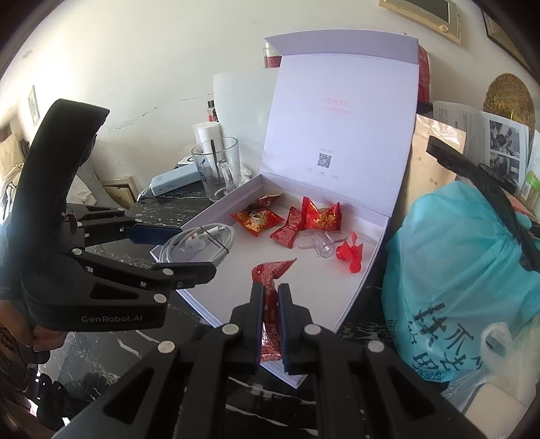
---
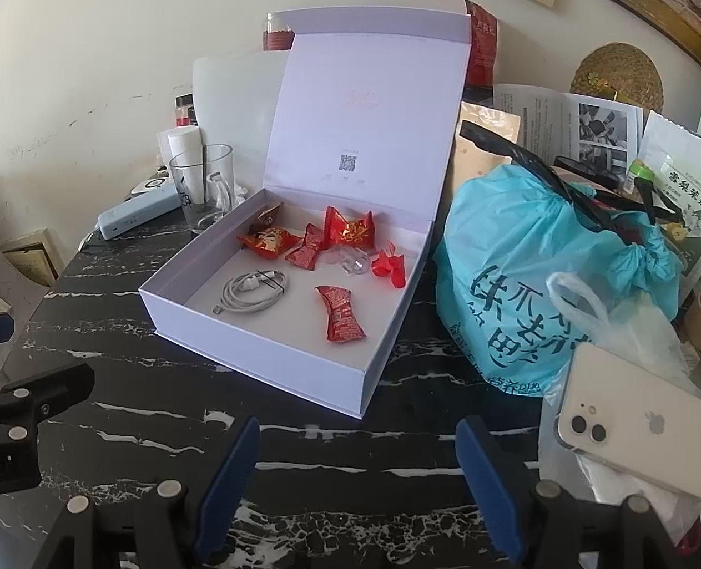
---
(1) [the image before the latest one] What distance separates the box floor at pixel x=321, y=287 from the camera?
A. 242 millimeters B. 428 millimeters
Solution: A
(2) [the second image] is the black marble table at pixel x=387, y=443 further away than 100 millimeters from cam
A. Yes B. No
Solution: A
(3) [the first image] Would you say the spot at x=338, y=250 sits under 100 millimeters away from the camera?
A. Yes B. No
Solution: B
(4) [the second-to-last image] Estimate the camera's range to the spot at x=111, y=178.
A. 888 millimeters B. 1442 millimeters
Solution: A
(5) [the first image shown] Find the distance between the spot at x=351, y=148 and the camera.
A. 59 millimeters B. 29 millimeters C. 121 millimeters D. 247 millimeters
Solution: D
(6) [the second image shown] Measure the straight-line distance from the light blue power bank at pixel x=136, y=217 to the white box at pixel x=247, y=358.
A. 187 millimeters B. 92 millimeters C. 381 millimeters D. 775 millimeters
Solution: C
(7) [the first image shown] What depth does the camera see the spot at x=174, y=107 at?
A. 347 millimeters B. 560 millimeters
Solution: B
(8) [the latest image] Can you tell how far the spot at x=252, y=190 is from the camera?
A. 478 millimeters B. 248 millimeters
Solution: A
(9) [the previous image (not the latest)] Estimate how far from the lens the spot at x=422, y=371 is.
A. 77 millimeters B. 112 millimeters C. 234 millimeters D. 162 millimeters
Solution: B
